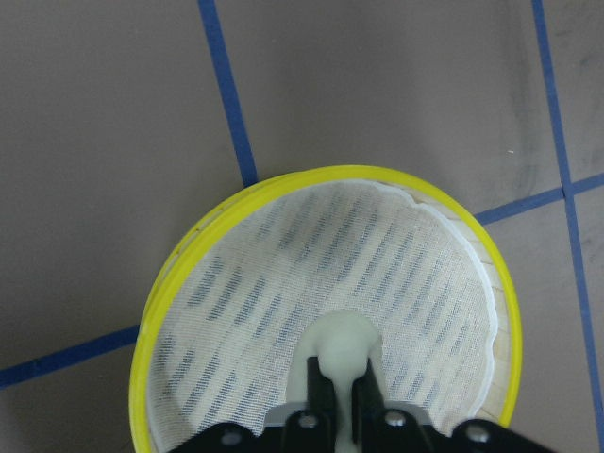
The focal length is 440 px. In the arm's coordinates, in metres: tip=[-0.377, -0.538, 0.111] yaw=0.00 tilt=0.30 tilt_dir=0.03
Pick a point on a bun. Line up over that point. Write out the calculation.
Bun: at (344, 342)
Going straight down, the gripper lands at: (284, 321)
Gap right in the picture ≈ 0.002 m
Gap up in the picture ≈ 0.017 m, after correcting for the viewing angle (in raw pixels, the point is below the landing spot)
Picture right, in the arm's axes = (cos(yaw), sin(yaw)) = (cos(0.00), sin(0.00)) = (1.000, 0.000)
Picture up, in the arm's axes = (-sin(yaw), cos(yaw)) = (0.000, 1.000)
Move = gap right × picture right + gap up × picture up = 0.002 × (1.000, 0.000) + 0.017 × (0.000, 1.000) = (0.002, 0.017) m
Target = tip + move = (-0.377, -0.538) + (0.002, 0.017) = (-0.375, -0.521) m
Length of the move = √(0.002² + 0.017²) = 0.017 m
Lined up before moving (within 0.02 m)? 0.017 < 0.02, so yes
